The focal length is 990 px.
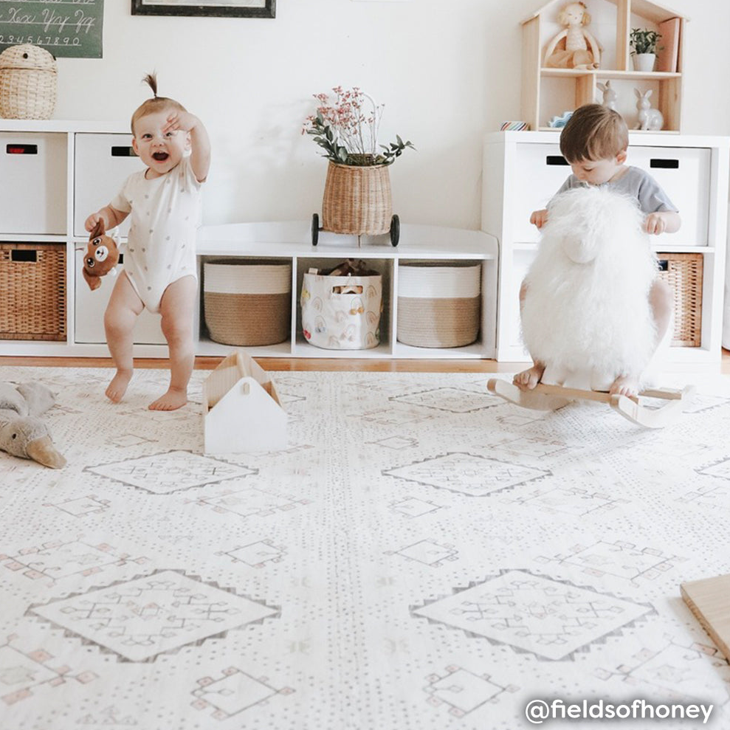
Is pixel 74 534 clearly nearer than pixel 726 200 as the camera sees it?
Yes

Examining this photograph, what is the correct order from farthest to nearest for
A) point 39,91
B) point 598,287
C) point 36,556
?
point 39,91 > point 598,287 > point 36,556

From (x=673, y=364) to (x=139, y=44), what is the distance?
76.9 inches

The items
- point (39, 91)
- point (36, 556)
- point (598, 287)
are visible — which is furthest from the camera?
point (39, 91)

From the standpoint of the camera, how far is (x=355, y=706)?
0.91m

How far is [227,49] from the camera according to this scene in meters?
3.21

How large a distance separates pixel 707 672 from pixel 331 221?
2.26 meters

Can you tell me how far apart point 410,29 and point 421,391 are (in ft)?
4.59

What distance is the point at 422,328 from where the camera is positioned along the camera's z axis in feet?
10.1

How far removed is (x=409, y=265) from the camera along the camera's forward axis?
3161mm

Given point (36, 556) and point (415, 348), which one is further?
point (415, 348)

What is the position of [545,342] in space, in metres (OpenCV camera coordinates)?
(0.38, -0.05, 2.08)

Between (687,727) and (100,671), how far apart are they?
0.55m

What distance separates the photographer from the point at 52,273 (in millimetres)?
3001

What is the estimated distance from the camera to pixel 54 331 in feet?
9.94

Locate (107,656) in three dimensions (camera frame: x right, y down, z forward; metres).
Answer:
(-0.26, 0.29, 1.00)

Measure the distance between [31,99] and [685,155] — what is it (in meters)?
1.97

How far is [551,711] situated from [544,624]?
0.63ft

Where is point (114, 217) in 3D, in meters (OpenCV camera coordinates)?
(-0.60, -0.35, 2.38)

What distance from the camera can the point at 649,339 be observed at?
6.78ft

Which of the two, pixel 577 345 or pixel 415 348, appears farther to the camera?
pixel 415 348

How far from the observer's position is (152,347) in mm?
2990

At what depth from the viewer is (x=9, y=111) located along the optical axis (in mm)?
2972
